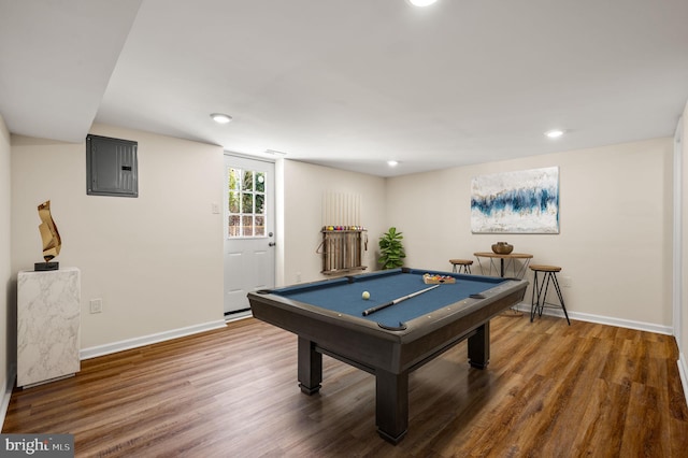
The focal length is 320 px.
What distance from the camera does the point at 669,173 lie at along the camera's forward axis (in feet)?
12.1

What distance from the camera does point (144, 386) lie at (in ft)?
8.15

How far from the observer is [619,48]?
1855mm

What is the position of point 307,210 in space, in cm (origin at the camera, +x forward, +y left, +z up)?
(505, 56, 29)

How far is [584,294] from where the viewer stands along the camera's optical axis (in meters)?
4.24

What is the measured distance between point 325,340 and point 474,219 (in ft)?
13.6

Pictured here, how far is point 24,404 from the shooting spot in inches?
87.7

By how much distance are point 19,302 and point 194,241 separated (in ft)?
5.17

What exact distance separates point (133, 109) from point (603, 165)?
5275 mm

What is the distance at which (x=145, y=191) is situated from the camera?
3.42 metres

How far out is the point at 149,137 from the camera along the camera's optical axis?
3.44m

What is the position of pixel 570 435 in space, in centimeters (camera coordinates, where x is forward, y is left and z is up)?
(188, -132, -121)

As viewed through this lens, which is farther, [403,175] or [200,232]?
[403,175]

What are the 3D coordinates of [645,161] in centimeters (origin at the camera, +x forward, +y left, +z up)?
(382, -357, 79)

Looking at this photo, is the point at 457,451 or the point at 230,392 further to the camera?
the point at 230,392

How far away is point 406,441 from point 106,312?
9.92 feet

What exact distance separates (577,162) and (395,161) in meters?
2.42

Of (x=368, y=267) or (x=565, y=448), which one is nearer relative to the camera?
(x=565, y=448)

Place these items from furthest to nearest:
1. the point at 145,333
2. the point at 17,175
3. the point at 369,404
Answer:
the point at 145,333
the point at 17,175
the point at 369,404

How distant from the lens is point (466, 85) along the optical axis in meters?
2.37

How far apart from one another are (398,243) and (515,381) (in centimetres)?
357

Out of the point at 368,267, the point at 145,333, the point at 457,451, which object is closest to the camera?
the point at 457,451

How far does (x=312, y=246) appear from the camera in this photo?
511cm
